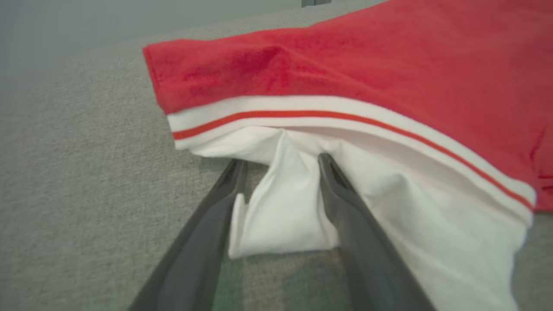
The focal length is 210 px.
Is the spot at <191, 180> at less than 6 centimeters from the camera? No.
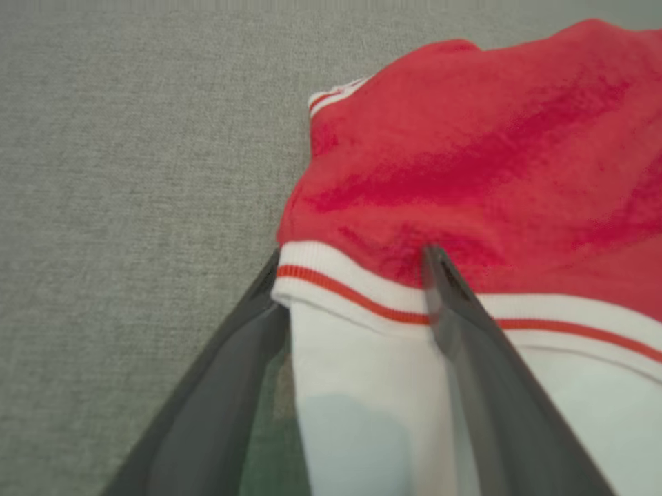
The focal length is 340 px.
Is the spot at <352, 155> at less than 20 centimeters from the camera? Yes.
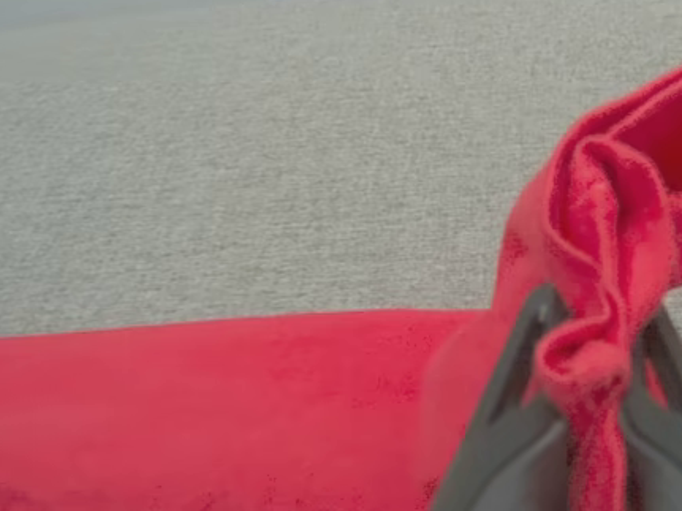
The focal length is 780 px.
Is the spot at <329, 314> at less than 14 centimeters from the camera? No.
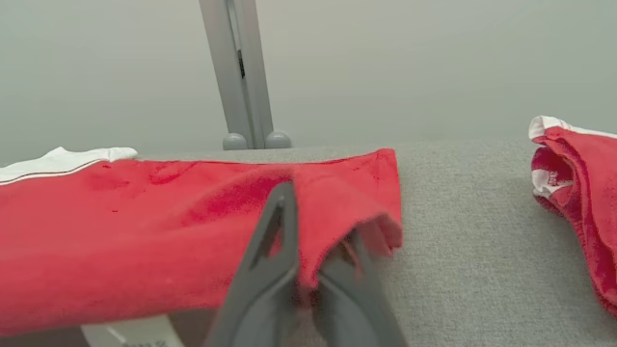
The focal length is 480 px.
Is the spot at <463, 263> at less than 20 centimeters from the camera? No.
